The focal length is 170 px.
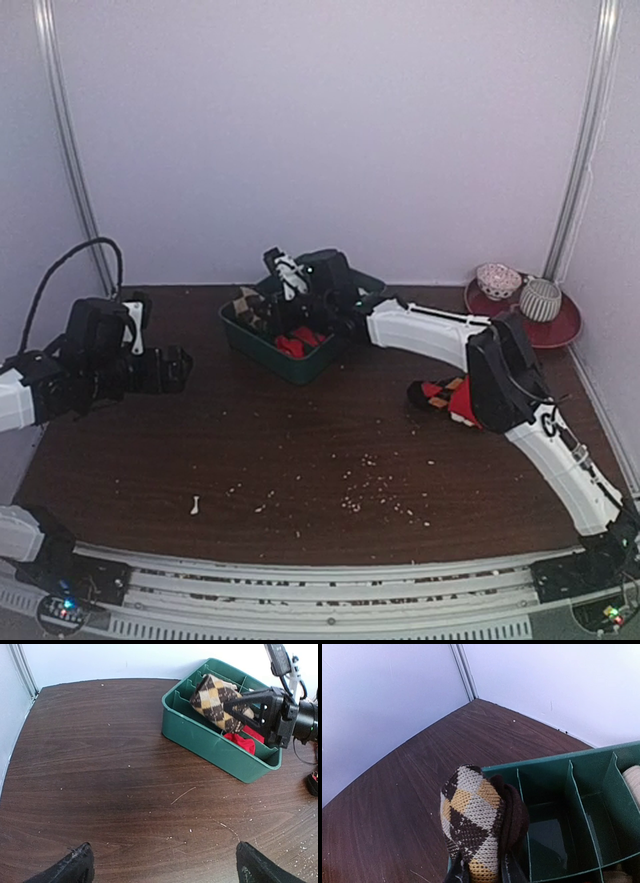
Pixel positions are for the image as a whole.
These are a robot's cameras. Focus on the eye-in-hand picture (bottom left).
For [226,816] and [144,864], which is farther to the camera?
[226,816]

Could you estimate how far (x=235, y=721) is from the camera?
0.232m

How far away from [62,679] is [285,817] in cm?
69.3

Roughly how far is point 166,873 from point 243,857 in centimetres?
17.6

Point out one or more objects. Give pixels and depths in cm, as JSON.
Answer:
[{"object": "bin", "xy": [214, 751], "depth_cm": 28.6}]

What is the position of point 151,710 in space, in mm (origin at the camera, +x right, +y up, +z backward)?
(-27, 134, -373)

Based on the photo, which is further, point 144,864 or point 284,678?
point 144,864

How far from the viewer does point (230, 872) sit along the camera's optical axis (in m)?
0.226

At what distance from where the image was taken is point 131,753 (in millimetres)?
309

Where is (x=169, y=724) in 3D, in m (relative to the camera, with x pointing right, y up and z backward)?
(0.010, 0.078, -0.293)

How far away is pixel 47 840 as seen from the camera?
0.211 m

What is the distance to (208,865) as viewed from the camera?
9.05 inches

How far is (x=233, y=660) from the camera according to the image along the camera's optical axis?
41.6 centimetres

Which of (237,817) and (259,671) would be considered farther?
(259,671)

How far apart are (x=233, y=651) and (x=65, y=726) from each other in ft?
1.645

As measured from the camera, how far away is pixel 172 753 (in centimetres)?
32.2

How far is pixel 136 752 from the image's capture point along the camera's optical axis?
12.31 inches

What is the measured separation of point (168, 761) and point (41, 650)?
46.2 centimetres
